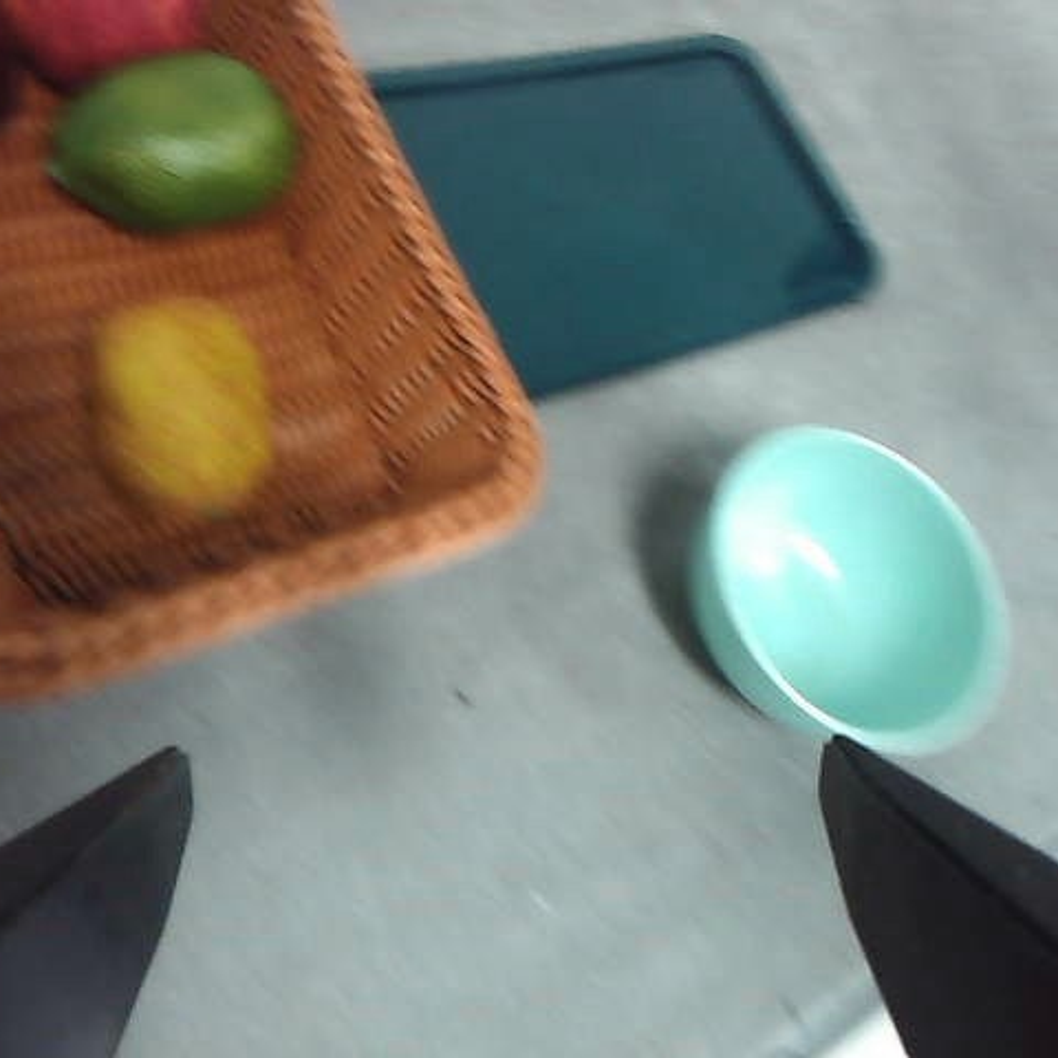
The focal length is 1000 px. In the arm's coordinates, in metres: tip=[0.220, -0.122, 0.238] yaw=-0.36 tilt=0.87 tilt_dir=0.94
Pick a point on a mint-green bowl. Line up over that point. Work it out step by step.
Mint-green bowl: at (851, 585)
Spot straight below the gripper: (303, 936)
Gap right in the image ≈ 0.223 m
Gap up in the image ≈ 0.146 m
Image right, in the arm's axes = (cos(yaw), sin(yaw)) = (cos(-0.36), sin(-0.36)) = (0.936, -0.352)
Image up, in the arm's axes = (-sin(yaw), cos(yaw)) = (0.352, 0.936)
Move = gap right × image right + gap up × image up = 0.223 × (0.936, -0.352) + 0.146 × (0.352, 0.936) = (0.260, 0.058) m
New position = tip + move = (0.220, -0.122) + (0.260, 0.058) = (0.480, -0.064) m
Length of the move = √(0.260² + 0.058²) = 0.266 m
Lined up to begin with (within 0.02 m)? 0.266 ≥ 0.02, so no
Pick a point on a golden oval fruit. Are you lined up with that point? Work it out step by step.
Golden oval fruit: at (184, 406)
Spot straight below the gripper: (303, 936)
Gap right in the image ≈ -0.055 m
Gap up in the image ≈ 0.142 m
Image right, in the arm's axes = (cos(yaw), sin(yaw)) = (cos(-0.36), sin(-0.36)) = (0.936, -0.352)
Image up, in the arm's axes = (-sin(yaw), cos(yaw)) = (0.352, 0.936)
Move = gap right × image right + gap up × image up = -0.055 × (0.936, -0.352) + 0.142 × (0.352, 0.936) = (-0.001, 0.152) m
New position = tip + move = (0.220, -0.122) + (-0.001, 0.152) = (0.219, 0.030) m
Length of the move = √((-0.001)² + 0.152²) = 0.152 m
Lined up (within 0.02 m)? 0.152 ≥ 0.02, so no
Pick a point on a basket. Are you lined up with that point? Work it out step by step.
Basket: at (450, 419)
Spot straight below the gripper: (303, 936)
Gap right in the image ≈ 0.031 m
Gap up in the image ≈ 0.162 m
Image right, in the arm's axes = (cos(yaw), sin(yaw)) = (cos(-0.36), sin(-0.36)) = (0.936, -0.352)
Image up, in the arm's axes = (-sin(yaw), cos(yaw)) = (0.352, 0.936)
Move = gap right × image right + gap up × image up = 0.031 × (0.936, -0.352) + 0.162 × (0.352, 0.936) = (0.086, 0.141) m
New position = tip + move = (0.220, -0.122) + (0.086, 0.141) = (0.306, 0.019) m
Length of the move = √(0.086² + 0.141²) = 0.165 m
Lined up (within 0.02 m)? 0.165 ≥ 0.02, so no
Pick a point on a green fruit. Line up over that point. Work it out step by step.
Green fruit: at (177, 139)
Spot straight below the gripper: (303, 936)
Gap right in the image ≈ -0.069 m
Gap up in the image ≈ 0.236 m
Image right, in the arm's axes = (cos(yaw), sin(yaw)) = (cos(-0.36), sin(-0.36)) = (0.936, -0.352)
Image up, in the arm's axes = (-sin(yaw), cos(yaw)) = (0.352, 0.936)
Move = gap right × image right + gap up × image up = -0.069 × (0.936, -0.352) + 0.236 × (0.352, 0.936) = (0.018, 0.245) m
New position = tip + move = (0.220, -0.122) + (0.018, 0.245) = (0.238, 0.123) m
Length of the move = √(0.018² + 0.245²) = 0.246 m
Lined up to begin with (within 0.02 m)? 0.246 ≥ 0.02, so no
